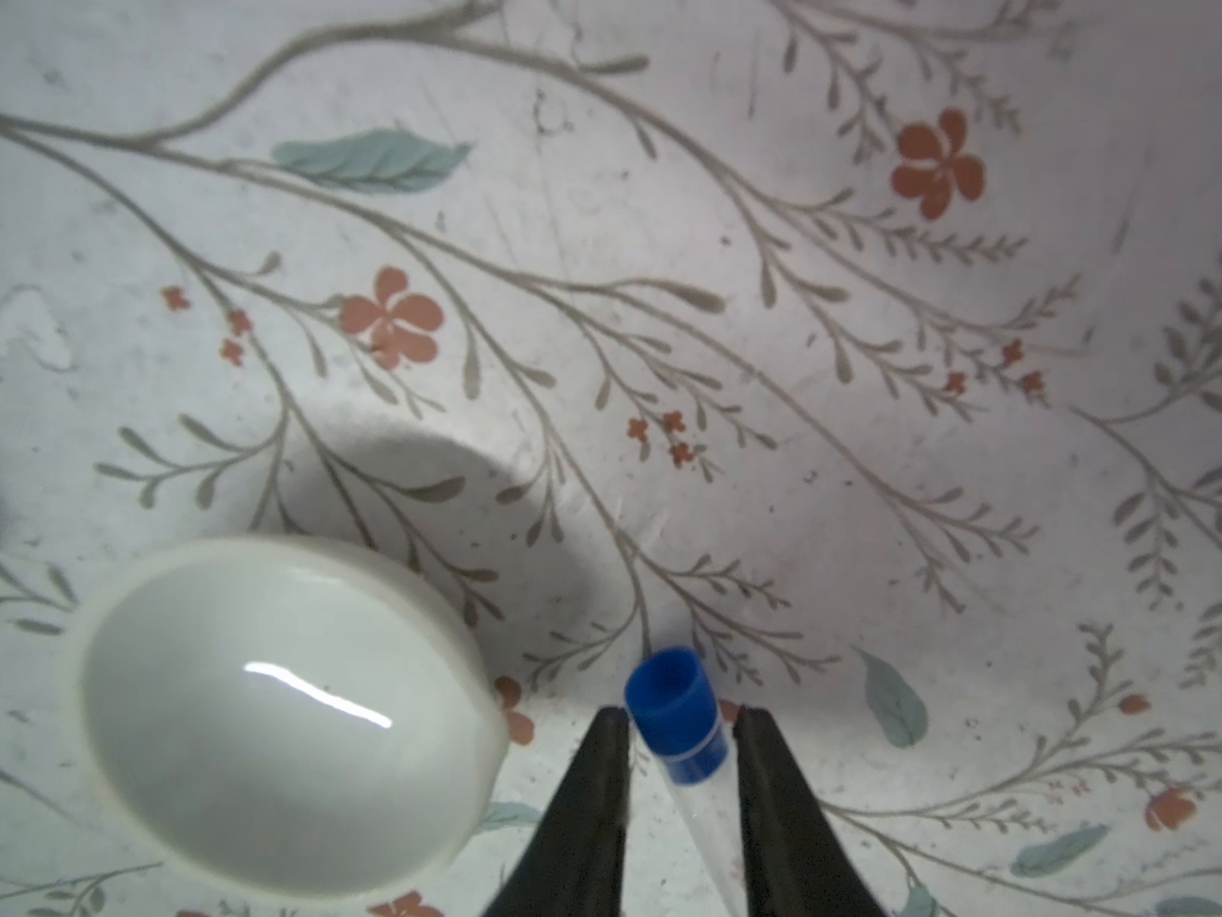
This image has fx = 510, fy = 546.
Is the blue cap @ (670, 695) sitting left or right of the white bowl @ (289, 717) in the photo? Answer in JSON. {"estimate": "right"}
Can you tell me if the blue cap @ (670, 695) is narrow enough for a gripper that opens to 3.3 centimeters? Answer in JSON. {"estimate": true}
